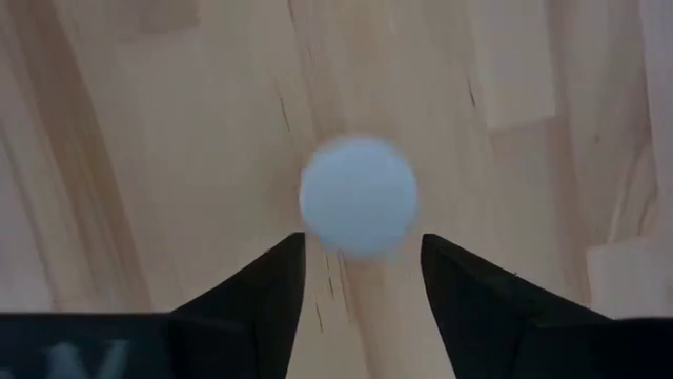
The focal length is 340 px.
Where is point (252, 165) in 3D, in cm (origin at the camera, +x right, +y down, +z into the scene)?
(-4.6, -1.4, 18.3)

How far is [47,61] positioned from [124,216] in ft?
0.285

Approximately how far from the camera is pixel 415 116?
18.4 cm

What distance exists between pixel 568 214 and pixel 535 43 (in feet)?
0.319

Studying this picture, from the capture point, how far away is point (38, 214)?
0.593ft

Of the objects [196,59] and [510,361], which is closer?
[510,361]

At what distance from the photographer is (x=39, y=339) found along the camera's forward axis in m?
0.033

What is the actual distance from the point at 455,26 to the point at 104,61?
0.184 metres

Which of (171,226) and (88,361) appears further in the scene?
(171,226)

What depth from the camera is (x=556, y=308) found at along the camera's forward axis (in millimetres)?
61

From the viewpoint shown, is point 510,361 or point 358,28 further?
point 358,28

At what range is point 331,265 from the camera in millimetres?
191

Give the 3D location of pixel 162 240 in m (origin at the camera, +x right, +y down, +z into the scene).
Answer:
(-0.096, 0.026, 0.185)

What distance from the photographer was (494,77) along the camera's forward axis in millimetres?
183

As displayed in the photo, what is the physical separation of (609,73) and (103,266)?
0.299 metres

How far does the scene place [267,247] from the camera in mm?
189

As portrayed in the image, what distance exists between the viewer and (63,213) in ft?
0.595
